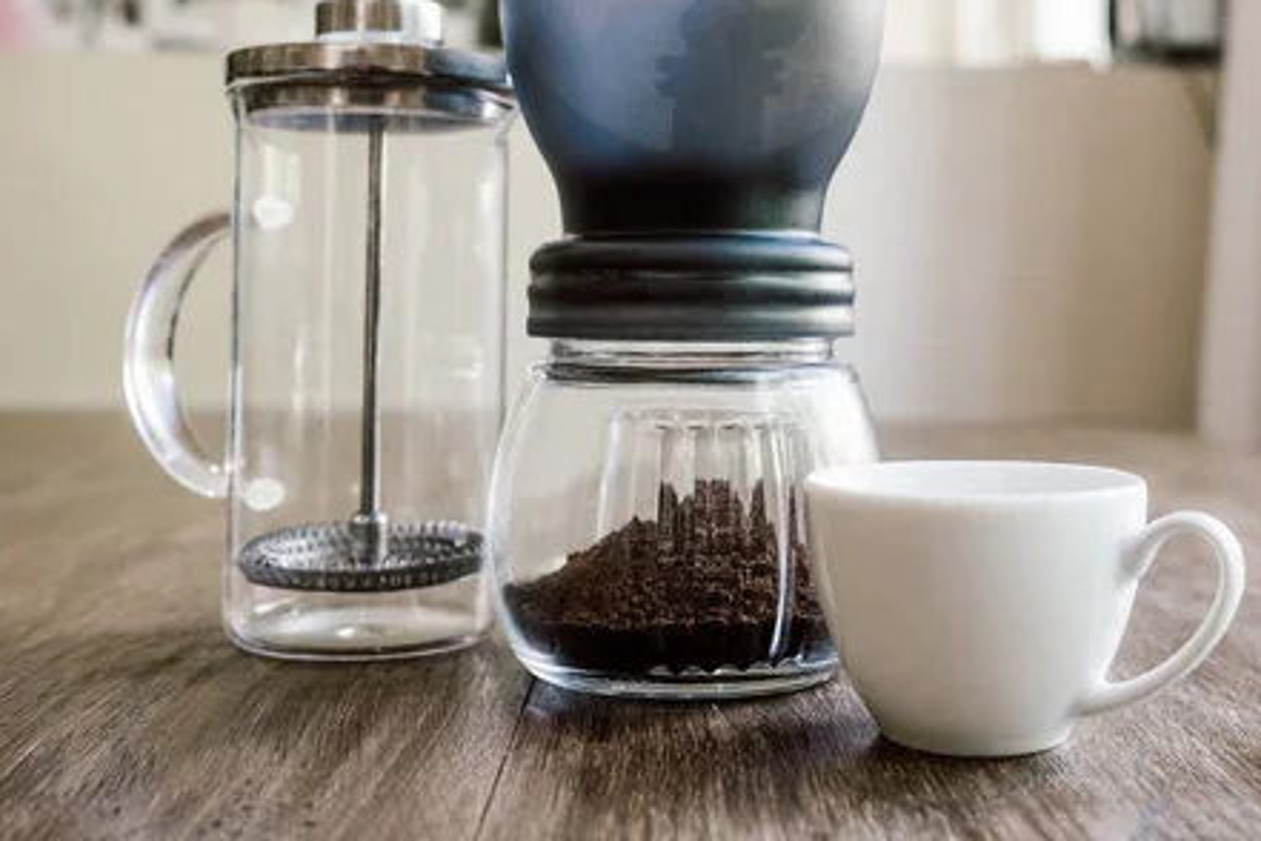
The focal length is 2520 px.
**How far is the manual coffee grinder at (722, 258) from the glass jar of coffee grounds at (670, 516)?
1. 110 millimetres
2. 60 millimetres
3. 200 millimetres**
2

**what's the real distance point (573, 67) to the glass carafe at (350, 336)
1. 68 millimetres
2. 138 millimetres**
2

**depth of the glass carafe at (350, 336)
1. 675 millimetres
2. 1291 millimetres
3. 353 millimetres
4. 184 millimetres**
1

